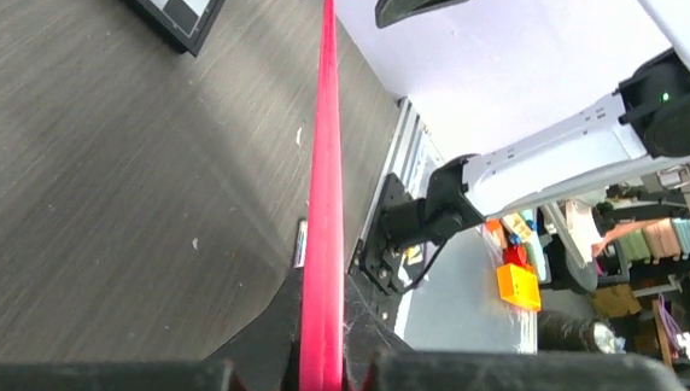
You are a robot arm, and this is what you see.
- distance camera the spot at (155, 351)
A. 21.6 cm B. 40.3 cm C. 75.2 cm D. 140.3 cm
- B
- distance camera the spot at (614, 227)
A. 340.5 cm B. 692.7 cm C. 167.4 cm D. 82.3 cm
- C
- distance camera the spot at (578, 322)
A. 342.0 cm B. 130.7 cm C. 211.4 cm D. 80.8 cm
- A
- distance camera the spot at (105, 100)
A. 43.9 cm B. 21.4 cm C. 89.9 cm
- A
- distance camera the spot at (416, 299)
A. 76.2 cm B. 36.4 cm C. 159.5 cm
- A
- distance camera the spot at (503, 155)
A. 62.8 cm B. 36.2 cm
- A
